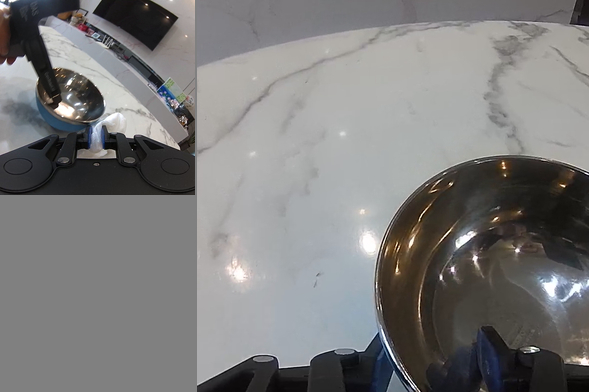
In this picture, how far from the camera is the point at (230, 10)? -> Approximately 109.9 cm
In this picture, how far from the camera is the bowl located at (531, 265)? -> Approximately 16.4 cm
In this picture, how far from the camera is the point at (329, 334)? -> Approximately 18.3 cm
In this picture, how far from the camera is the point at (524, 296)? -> Approximately 15.8 cm
